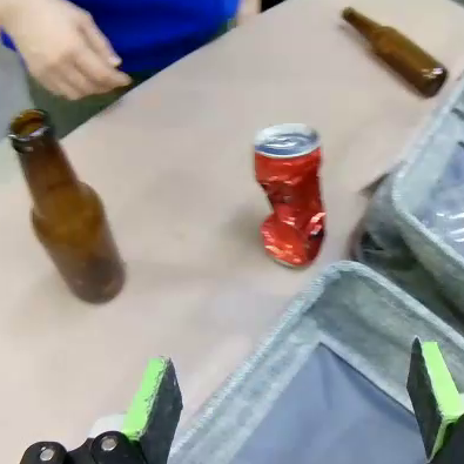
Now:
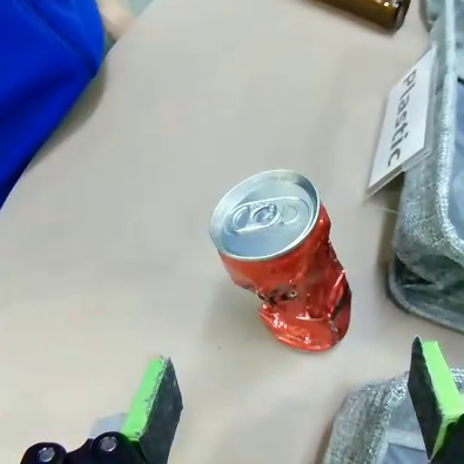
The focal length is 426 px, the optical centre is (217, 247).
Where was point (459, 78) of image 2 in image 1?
[461, 142]
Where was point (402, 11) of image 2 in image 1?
[436, 83]
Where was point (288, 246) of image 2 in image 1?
[292, 155]
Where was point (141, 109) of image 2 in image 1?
[225, 85]
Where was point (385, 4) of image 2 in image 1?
[425, 73]
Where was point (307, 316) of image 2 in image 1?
[291, 222]
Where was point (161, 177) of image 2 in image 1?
[224, 131]
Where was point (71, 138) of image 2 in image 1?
[169, 85]
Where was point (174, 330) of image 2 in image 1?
[198, 223]
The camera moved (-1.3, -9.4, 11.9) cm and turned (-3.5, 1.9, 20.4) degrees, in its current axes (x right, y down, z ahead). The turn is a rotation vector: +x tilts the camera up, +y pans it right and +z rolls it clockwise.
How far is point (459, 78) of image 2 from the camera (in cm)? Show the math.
Match in image 1: (461, 142)
Lens distortion: too large to triangulate
Depth ≈ 34.5 cm
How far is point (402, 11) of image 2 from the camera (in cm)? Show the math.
Match in image 1: (436, 83)
Lens distortion: too large to triangulate
Depth ≈ 37.7 cm
